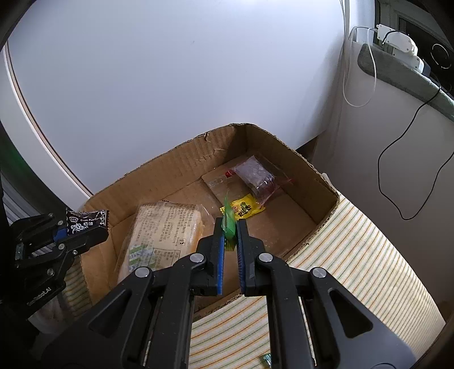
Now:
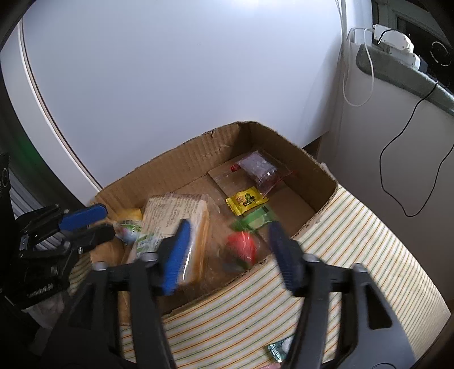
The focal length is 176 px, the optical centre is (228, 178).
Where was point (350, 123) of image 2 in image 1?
[349, 124]
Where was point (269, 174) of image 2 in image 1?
[266, 182]
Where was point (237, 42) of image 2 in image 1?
[234, 38]
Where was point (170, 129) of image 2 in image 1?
[161, 132]
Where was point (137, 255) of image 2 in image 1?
[129, 267]
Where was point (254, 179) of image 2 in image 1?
[251, 187]
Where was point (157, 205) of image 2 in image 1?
[148, 214]
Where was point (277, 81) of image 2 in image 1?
[275, 80]
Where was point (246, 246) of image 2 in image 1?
hidden
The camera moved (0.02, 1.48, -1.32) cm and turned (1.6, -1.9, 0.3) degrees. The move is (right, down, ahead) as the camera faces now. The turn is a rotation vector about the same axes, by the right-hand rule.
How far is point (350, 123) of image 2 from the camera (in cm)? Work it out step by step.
Match in image 1: (349, 124)
Lens distortion: too large to triangulate
Depth ≈ 39.9 cm
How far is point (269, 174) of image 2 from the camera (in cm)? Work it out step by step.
Match in image 1: (266, 182)
Lens distortion: small
With the camera's turn undone = (266, 182) rotated by (-1.6, 1.9, -0.3) degrees = (272, 187)
Shift in y = 187 - 174 = 13 px
Pixels from centre = 187 - 178 = 9 px
Depth = (focal length * move down - pixels from centre * move ahead) / shift = (176 * 1.48 - 9 * (-1.32)) / 13 = (260.48 - (-11.88)) / 13 = 272.36 / 13 = 21.0 cm
